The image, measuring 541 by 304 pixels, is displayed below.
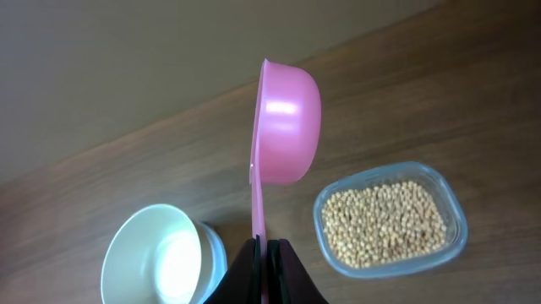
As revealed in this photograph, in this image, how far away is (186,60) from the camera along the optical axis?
0.502 m

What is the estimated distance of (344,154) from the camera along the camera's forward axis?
0.444 meters

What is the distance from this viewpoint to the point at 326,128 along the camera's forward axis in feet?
1.556

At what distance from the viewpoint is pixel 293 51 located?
53.1cm

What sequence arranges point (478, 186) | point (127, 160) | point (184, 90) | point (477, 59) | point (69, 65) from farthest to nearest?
point (127, 160), point (184, 90), point (69, 65), point (477, 59), point (478, 186)

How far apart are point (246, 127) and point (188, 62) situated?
162 millimetres

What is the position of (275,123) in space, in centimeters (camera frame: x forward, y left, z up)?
(12.6, -0.3, 1.3)

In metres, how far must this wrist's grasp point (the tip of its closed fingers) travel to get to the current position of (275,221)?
0.354

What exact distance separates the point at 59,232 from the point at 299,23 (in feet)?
2.209

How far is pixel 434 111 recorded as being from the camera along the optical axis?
1.378 feet

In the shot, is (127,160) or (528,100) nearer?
(528,100)

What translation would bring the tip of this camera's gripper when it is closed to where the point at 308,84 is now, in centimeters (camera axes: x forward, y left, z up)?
(4.0, -2.1, 6.8)

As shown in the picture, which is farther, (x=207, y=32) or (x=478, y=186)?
(x=207, y=32)

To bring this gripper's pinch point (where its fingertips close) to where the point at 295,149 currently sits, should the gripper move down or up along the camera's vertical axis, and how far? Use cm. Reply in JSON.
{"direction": "up", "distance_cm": 3.6}

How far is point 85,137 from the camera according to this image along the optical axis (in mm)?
641

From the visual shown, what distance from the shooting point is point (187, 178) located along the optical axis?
53.9 cm

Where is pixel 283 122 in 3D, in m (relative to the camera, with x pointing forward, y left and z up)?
(0.126, -0.007, 0.014)

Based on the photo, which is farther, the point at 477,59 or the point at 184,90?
the point at 184,90

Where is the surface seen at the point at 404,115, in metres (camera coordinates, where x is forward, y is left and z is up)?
(0.435, -0.218, 0.058)

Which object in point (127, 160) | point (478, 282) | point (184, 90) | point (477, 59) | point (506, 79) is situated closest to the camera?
point (478, 282)

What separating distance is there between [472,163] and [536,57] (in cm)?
19.3

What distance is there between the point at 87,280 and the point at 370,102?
624 mm

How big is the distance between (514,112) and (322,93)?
28.0cm

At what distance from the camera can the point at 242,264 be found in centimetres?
7.2

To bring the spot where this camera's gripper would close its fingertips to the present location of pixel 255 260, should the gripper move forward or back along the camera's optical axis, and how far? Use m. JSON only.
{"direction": "back", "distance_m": 0.020}

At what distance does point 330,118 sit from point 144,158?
16.13 inches

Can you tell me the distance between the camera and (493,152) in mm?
370
